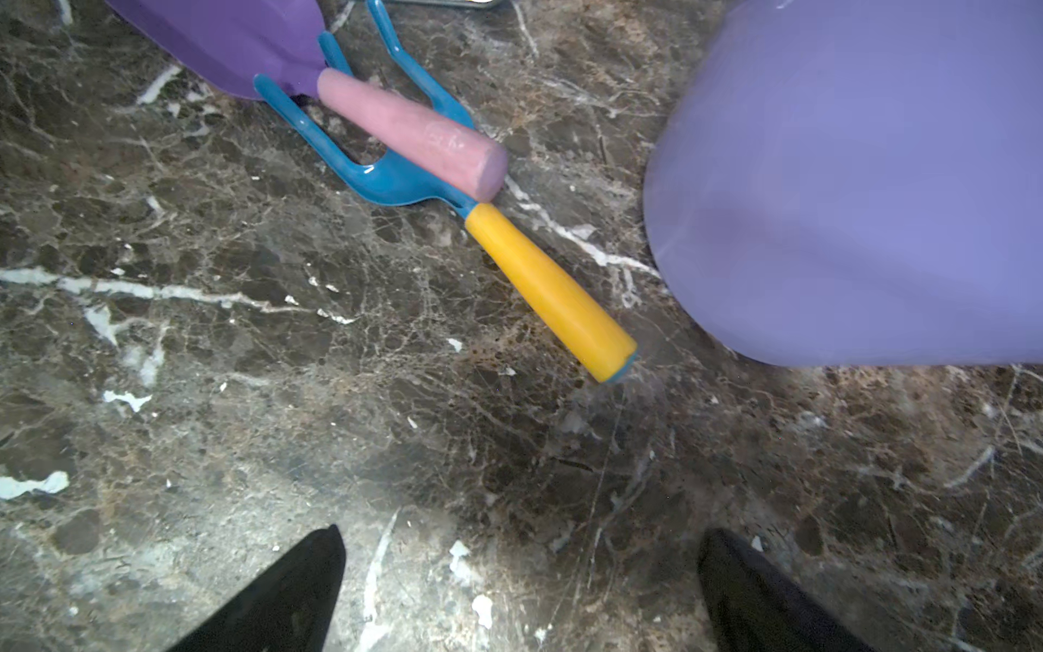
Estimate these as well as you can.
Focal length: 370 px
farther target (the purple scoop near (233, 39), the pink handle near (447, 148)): the purple scoop
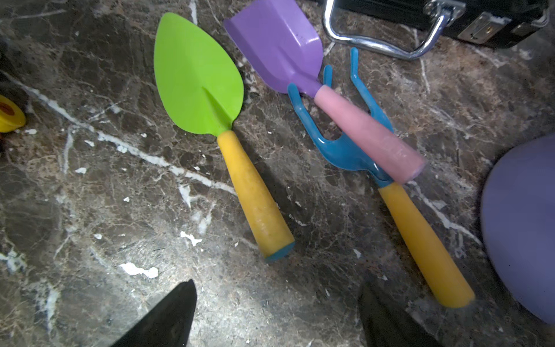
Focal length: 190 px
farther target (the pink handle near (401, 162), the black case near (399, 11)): the black case
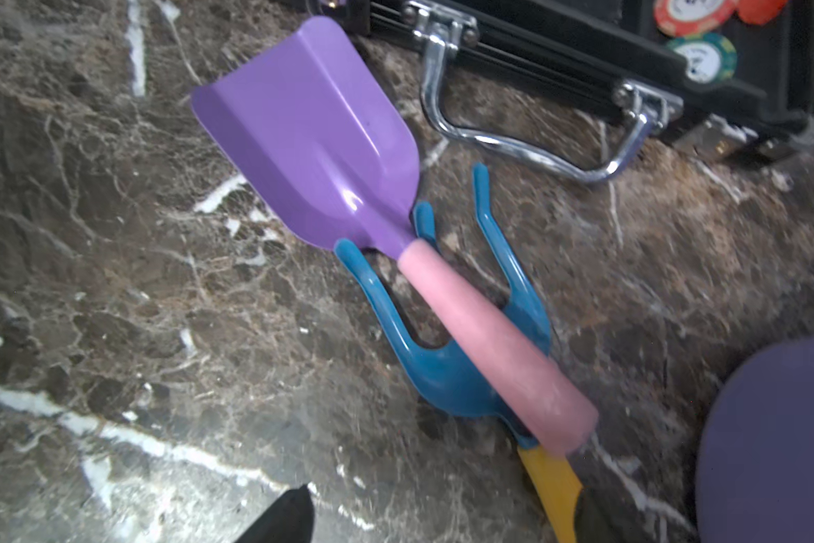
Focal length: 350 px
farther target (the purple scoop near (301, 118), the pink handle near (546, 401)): the purple scoop
